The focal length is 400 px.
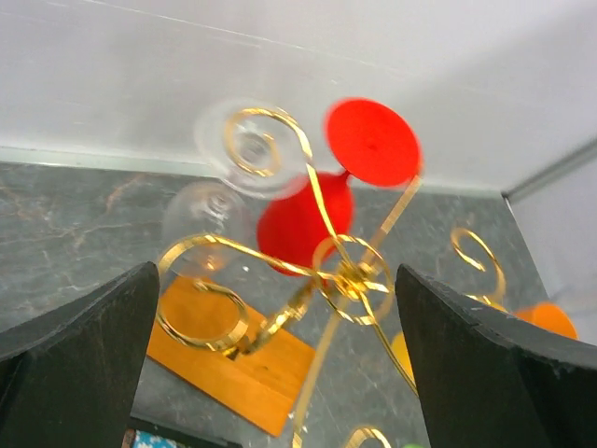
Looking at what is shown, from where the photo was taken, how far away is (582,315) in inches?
32.16

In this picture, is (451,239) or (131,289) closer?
(131,289)

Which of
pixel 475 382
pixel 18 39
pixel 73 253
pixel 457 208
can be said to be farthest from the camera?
pixel 457 208

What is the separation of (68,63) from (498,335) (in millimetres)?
494

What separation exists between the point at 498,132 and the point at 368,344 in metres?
0.433

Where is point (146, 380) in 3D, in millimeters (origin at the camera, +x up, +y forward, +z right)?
(-183, 464, -178)

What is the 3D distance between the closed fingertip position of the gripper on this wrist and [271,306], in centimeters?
43.3

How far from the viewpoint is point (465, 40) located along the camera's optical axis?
0.506 m

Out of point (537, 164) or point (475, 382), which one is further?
point (537, 164)

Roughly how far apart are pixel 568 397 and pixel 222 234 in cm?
25.3

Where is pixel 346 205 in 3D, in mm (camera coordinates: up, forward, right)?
(16, 346, 41)

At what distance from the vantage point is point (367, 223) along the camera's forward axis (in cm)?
71.3

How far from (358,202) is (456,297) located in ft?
2.036

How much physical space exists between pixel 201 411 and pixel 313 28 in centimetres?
46.2

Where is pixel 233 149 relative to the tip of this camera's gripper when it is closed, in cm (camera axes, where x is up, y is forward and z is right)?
(6.2, 8.3, -3.0)

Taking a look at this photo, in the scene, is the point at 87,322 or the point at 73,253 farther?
the point at 73,253

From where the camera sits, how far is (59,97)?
1.537 feet

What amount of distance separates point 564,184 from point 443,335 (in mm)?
914

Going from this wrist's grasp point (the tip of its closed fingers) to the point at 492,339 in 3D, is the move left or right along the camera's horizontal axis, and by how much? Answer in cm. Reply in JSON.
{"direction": "right", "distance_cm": 4.7}

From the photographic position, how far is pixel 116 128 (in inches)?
21.05

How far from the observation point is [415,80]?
1.823 feet

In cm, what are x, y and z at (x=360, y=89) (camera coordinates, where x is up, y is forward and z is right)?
(18.4, 55.2, 8.4)

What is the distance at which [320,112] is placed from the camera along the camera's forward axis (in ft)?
1.906

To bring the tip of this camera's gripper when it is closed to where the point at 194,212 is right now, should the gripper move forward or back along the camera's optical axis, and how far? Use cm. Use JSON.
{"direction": "forward", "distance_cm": 14.4}

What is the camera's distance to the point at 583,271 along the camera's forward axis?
81.9 cm

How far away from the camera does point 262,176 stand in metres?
0.233

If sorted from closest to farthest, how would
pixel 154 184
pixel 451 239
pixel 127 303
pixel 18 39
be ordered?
pixel 127 303 < pixel 18 39 < pixel 154 184 < pixel 451 239
